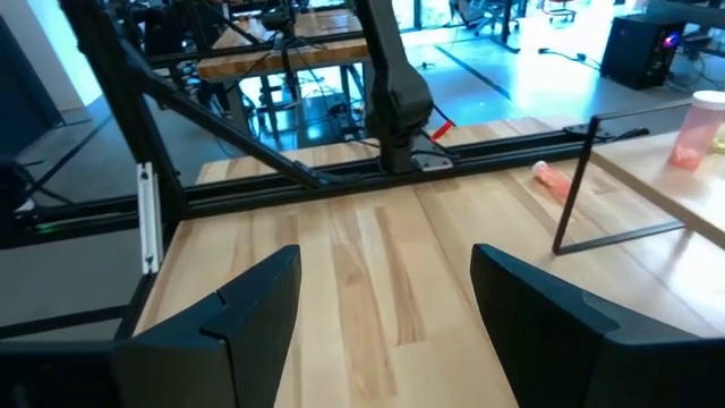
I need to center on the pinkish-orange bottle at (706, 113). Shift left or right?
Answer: Right, as far as I can tell.
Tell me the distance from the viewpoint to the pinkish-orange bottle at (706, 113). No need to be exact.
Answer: 301 mm.
